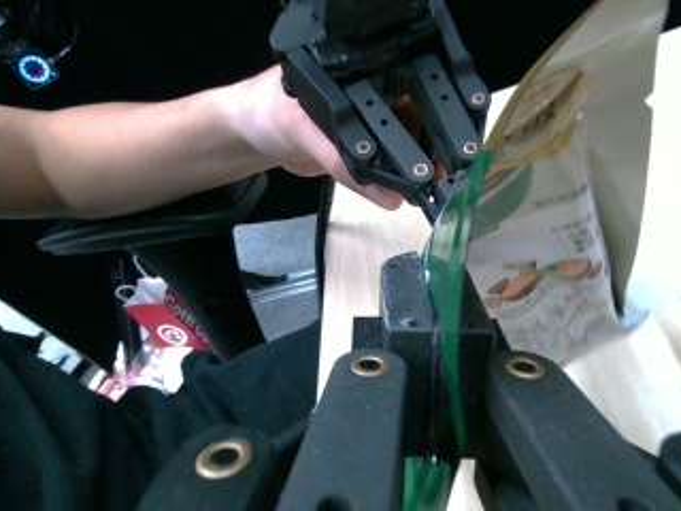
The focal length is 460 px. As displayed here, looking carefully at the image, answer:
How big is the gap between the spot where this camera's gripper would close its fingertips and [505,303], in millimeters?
58

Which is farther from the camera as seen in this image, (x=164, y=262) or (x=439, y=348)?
(x=164, y=262)

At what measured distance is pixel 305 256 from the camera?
1469mm

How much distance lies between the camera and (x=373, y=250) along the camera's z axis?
1.178 feet

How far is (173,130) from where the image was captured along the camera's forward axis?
331mm

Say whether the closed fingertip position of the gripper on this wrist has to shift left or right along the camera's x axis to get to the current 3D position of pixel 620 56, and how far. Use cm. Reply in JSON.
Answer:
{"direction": "right", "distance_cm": 4.1}

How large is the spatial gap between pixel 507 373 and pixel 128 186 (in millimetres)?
365

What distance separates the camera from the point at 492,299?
0.486ft

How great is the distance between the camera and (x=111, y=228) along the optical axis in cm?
42.7

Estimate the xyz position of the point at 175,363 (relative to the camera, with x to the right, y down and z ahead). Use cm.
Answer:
(-43.5, 28.5, 126.0)

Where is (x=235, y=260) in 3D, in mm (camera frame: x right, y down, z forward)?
(-106, 5, 482)

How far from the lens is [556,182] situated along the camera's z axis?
12.3 centimetres

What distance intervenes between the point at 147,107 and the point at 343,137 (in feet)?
0.762

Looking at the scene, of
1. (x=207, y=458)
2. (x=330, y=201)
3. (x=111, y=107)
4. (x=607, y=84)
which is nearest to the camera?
(x=207, y=458)

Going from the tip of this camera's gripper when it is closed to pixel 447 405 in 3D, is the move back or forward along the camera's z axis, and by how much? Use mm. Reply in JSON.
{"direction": "back", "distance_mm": 37}

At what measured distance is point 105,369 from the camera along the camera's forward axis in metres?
1.310

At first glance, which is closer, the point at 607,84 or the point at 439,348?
the point at 439,348

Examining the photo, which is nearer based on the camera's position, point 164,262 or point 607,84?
point 607,84

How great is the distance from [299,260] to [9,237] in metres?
0.722

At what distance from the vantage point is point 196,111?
317 millimetres

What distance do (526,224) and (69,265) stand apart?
129.4 centimetres

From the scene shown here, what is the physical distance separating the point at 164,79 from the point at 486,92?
104.6 cm

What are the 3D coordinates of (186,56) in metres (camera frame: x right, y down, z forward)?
(-0.328, -0.426, 1.012)

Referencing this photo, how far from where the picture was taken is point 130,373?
1.307 meters

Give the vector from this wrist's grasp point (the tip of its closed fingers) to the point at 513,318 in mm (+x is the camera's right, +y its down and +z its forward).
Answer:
(44, 16, 48)

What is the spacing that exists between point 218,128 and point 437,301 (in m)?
0.268

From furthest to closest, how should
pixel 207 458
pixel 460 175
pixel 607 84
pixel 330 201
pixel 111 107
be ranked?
1. pixel 330 201
2. pixel 111 107
3. pixel 460 175
4. pixel 607 84
5. pixel 207 458
